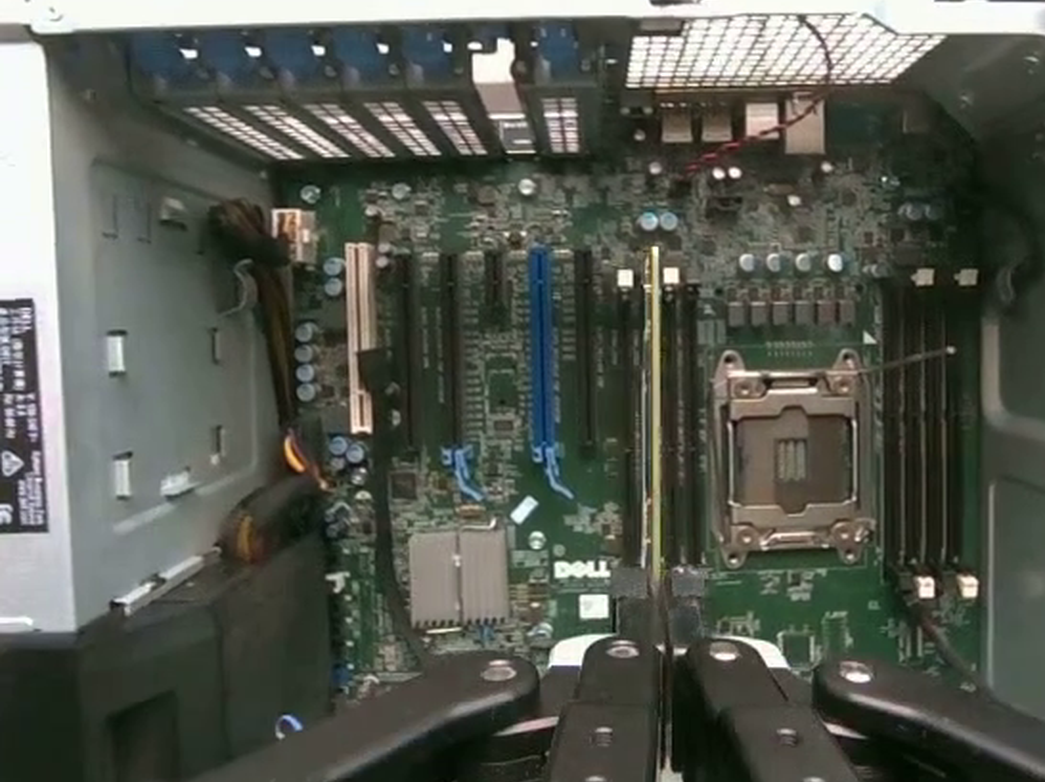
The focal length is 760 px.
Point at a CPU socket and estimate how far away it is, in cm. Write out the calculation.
Location: (789, 448)
Endpoints: (791, 372), (793, 550)
Size in the image = √((793 - 791)² + (550 - 372)²) = 178 px
Actual size ≈ 8.4 cm
Depth = focal length · actual size / size in the image = 760 · 8.4 / 178 = 35.9 cm
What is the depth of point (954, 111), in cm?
29.8
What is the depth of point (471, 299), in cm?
35.1
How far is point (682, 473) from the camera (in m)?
0.35
